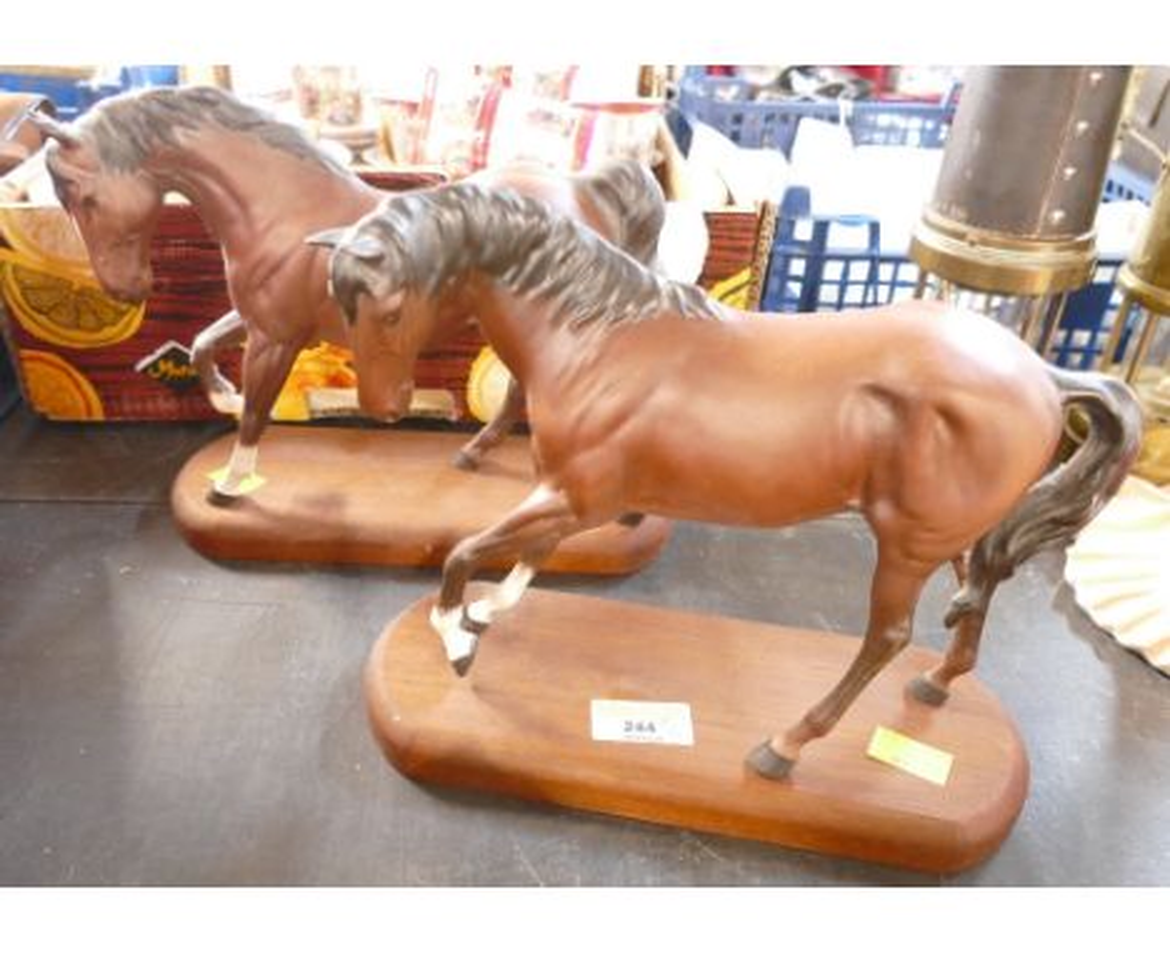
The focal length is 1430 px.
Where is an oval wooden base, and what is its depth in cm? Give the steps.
Location: (726, 716)
Edge pixels: (366, 671), (1026, 786)
Apparent size = √((1026 − 366)² + (786 − 671)²) = 670 px
Physical size ≈ 24.7 cm
Depth = focal length × physical size ÷ apparent size = 1430 × 24.7 ÷ 670 = 52.7 cm
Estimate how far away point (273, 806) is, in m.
0.517
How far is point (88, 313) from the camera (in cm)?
68.8
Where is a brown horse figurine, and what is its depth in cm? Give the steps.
Location: (738, 418)
Edge pixels: (333, 283), (1083, 523)
Apparent size = √((1083 − 333)² + (523 − 283)²) = 787 px
Physical size ≈ 25.1 cm
Depth = focal length × physical size ÷ apparent size = 1430 × 25.1 ÷ 787 = 45.6 cm
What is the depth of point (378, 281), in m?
0.422
